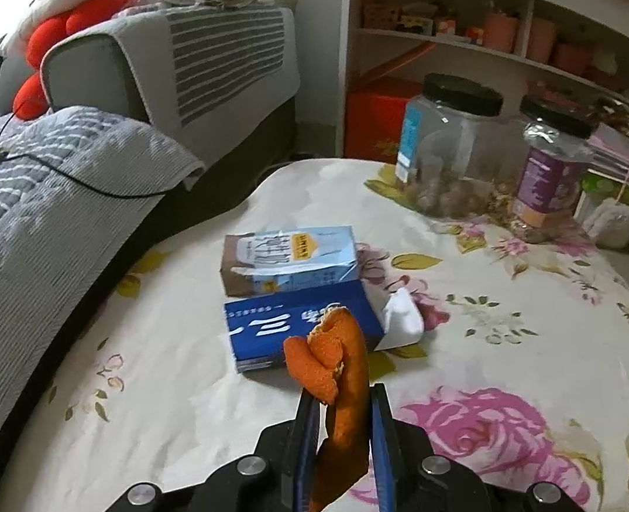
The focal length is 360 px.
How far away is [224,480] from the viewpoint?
6.4cm

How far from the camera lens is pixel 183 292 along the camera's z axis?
1.069ft

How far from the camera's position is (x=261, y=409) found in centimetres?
23.0

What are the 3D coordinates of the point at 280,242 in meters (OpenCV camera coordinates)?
(-0.031, -0.013, 0.330)

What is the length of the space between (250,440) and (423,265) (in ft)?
0.745

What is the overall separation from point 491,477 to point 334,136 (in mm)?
1133

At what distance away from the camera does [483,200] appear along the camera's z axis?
1.405ft

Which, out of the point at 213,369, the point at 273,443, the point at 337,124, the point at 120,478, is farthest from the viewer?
the point at 337,124

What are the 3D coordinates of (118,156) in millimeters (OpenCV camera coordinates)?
(-223, -120, 357)

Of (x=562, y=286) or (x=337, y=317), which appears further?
(x=562, y=286)

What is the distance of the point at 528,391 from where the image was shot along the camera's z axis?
0.231 metres

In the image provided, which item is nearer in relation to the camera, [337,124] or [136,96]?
[136,96]

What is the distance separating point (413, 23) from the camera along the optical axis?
873 mm

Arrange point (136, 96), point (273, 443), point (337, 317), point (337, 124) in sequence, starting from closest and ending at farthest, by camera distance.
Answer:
1. point (273, 443)
2. point (337, 317)
3. point (136, 96)
4. point (337, 124)

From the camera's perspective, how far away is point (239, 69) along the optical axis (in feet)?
2.307

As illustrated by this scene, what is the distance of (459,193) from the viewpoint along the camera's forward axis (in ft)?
1.366

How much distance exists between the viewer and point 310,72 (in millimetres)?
1103

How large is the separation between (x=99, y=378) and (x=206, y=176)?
1.613 feet

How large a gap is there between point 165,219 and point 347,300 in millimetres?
284

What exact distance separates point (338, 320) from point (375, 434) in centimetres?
4.1

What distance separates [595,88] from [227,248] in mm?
1179

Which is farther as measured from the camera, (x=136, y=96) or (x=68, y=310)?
(x=136, y=96)

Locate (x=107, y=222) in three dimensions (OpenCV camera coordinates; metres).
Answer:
(-0.215, -0.042, 0.330)
